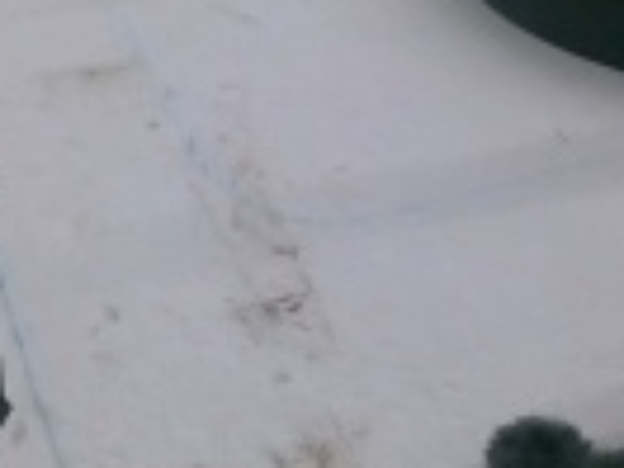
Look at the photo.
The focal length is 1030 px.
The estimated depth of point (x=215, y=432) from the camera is 19.3cm.
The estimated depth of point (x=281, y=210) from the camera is 24.1cm.
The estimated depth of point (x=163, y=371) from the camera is 20.3cm.
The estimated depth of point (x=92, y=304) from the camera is 21.6cm.
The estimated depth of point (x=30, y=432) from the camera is 19.0cm.
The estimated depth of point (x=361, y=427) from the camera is 19.6cm.
